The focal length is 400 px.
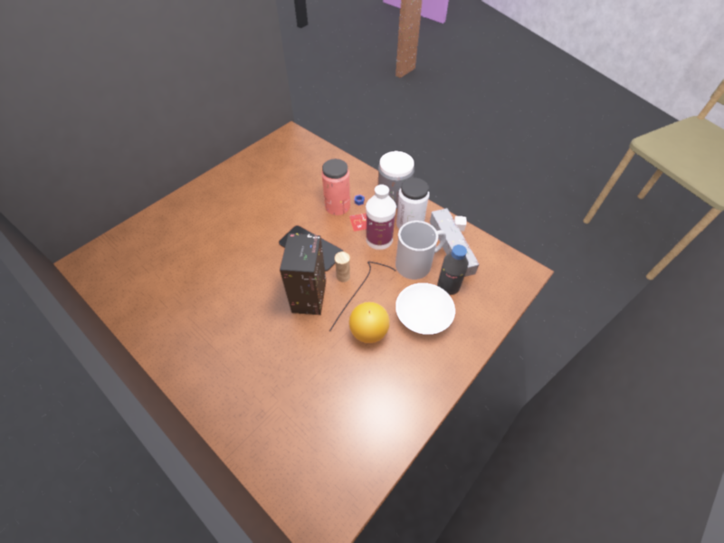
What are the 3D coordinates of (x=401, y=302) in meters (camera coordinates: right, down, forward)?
(0.086, 0.068, 0.878)

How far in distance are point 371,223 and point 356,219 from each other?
131 mm

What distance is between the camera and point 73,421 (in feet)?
4.705

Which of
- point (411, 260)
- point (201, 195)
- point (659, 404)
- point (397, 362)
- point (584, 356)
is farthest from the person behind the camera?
point (201, 195)

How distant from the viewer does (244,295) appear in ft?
2.993

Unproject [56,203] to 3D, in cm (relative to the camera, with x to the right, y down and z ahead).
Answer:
(-67.8, -15.2, 89.6)

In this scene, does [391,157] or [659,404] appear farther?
[391,157]

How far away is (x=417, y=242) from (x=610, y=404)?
1.735 feet

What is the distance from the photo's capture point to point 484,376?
153.2 centimetres

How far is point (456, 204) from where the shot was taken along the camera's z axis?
2.067 metres

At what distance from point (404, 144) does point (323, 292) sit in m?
1.695

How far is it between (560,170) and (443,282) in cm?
172.0

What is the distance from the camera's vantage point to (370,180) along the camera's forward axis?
3.732ft

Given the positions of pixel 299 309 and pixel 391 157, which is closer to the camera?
pixel 299 309

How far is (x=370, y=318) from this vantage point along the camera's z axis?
791 mm

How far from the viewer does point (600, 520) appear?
339mm

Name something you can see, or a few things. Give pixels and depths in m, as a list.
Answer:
- bottle [380,219]: 0.904 m
- box [452,237]: 0.961 m
- jar [336,186]: 0.972 m
- cylinder [342,267]: 0.885 m

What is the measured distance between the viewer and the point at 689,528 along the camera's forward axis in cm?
23.3
